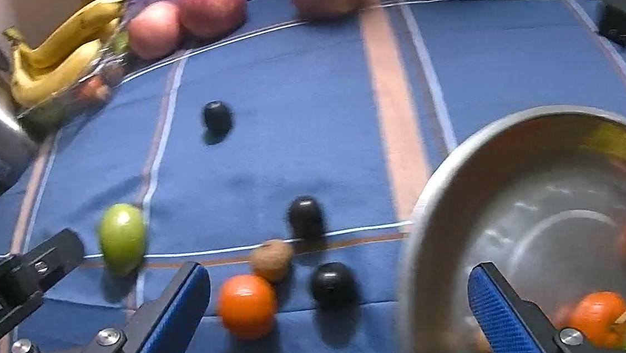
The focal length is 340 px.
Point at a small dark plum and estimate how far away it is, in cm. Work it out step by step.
Pixel: (333, 282)
Endpoints: (310, 290), (355, 279)
Apparent span = √((355 − 310)² + (290 − 279)²) = 46 px
Actual span ≈ 2.5 cm
Distance from the camera = focal length × actual span ÷ apparent span = 340 × 2.5 ÷ 46 = 18.5 cm
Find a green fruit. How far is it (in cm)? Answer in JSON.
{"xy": [120, 230], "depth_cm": 20.2}
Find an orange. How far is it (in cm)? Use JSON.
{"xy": [247, 300], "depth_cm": 16.4}
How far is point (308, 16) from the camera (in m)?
0.316
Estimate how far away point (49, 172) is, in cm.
30.1
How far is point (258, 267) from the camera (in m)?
0.184
